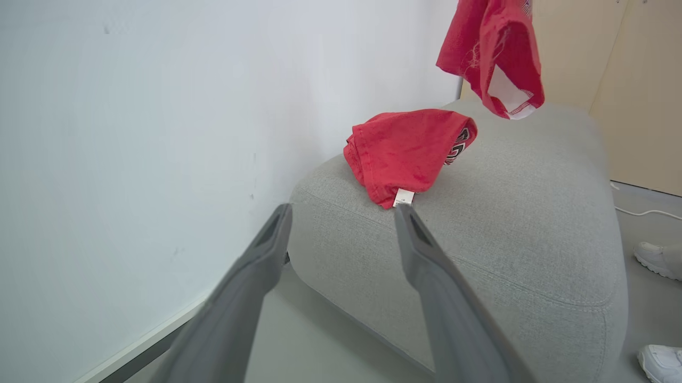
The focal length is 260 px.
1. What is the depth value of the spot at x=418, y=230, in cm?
10 centimeters.
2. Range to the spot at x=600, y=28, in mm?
947 millimeters.
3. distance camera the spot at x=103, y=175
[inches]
15 inches.
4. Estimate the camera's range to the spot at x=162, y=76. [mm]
405 millimeters.
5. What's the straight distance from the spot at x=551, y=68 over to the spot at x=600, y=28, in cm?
21 centimeters.
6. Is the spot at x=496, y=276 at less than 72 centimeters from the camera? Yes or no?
Yes.
